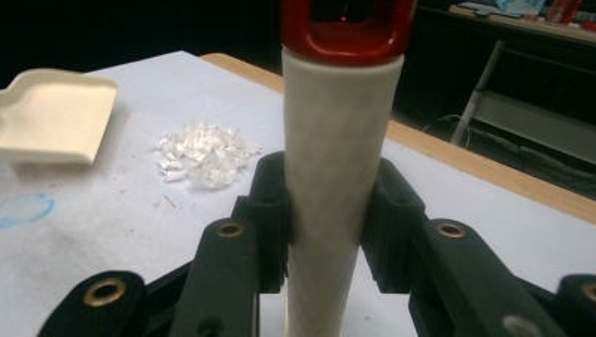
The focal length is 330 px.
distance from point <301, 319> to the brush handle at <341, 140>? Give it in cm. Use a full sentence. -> The distance separating point <301, 319> and the brush handle at <341, 140> is roughly 8.0 cm.
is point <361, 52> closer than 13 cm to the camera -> Yes
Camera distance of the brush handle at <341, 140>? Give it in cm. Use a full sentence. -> The depth at the brush handle at <341, 140> is 7.1 cm.
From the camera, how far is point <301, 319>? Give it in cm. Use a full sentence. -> The camera sees point <301, 319> at a depth of 12.1 cm.
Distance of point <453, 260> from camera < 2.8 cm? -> No
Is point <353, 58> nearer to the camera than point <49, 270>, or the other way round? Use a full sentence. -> Comparing point <49, 270> with point <353, 58>, the nearer to the camera is point <353, 58>.
